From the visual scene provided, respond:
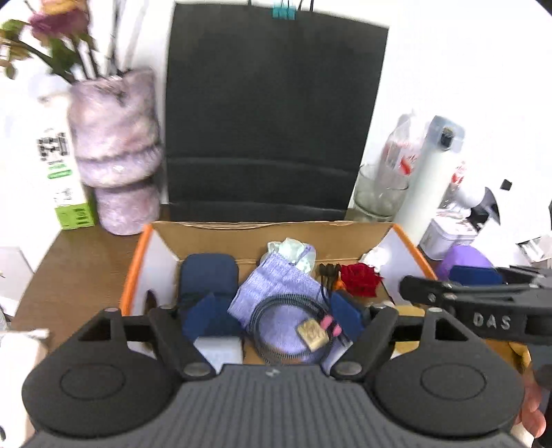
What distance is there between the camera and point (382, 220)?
1.258 feet

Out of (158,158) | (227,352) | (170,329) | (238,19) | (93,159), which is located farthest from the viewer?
(158,158)

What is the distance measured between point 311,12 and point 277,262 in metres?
0.284

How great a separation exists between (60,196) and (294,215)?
1.233 feet

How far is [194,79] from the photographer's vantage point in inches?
9.43

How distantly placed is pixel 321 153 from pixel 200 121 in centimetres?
15.3

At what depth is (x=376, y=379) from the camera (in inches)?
2.08

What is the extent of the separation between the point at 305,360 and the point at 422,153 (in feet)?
1.059

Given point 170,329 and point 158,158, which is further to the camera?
point 158,158

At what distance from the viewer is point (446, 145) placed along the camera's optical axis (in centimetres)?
28.4

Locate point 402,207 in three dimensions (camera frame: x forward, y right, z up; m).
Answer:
(0.384, 0.209, 0.039)

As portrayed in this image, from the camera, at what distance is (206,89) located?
249 millimetres

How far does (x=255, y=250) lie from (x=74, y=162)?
300 millimetres

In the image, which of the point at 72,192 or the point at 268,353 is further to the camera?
the point at 72,192

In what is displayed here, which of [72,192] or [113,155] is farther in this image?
[72,192]

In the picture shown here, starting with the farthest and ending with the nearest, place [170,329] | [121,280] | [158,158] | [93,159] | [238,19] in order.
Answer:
[158,158]
[121,280]
[93,159]
[238,19]
[170,329]

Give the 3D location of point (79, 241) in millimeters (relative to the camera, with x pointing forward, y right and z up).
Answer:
(327, -312, -17)

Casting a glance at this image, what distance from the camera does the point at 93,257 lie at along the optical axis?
0.309 metres

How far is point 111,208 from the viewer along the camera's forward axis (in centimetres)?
32.2

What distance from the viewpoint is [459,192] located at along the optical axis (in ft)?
1.471

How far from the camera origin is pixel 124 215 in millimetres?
333

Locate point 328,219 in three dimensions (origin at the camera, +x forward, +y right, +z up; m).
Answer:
(0.366, 0.078, 0.017)

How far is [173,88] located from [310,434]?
30.8cm
